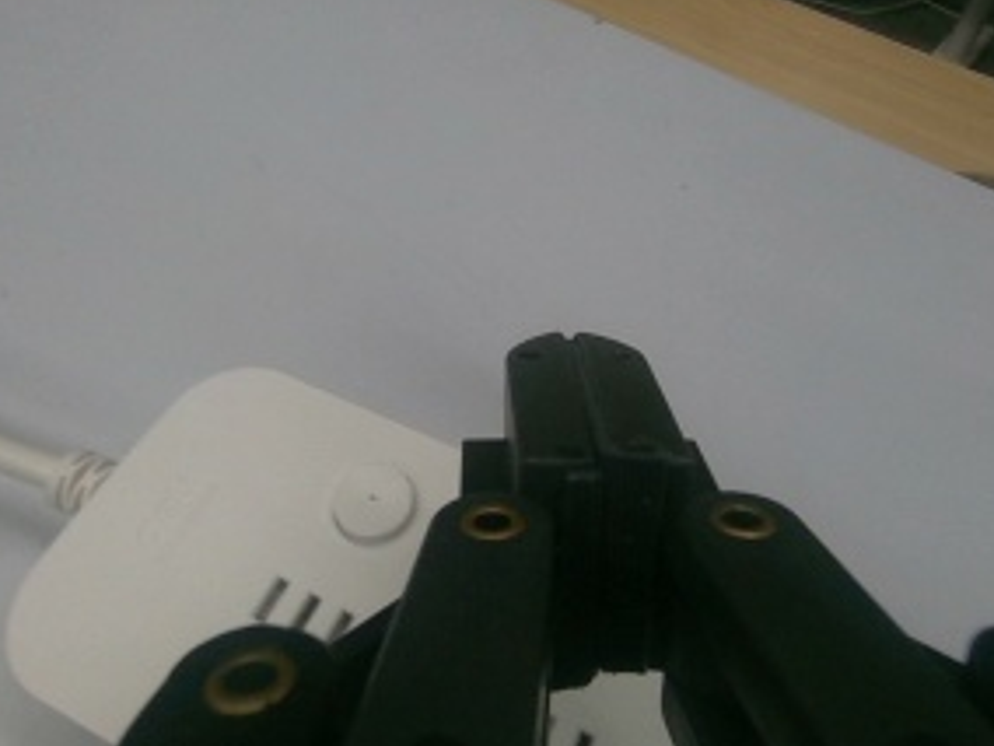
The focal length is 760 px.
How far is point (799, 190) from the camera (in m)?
0.231
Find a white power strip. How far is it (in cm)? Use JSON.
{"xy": [253, 523], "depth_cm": 13.1}
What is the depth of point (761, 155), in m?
0.240
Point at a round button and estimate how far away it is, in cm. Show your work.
Pixel: (376, 499)
Endpoints: (334, 504), (414, 504)
Apparent size = 414 - 334 = 80 px
True size ≈ 1.4 cm
Depth = focal length · true size / apparent size = 760 · 1.4 / 80 = 13.3 cm
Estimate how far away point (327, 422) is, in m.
0.143
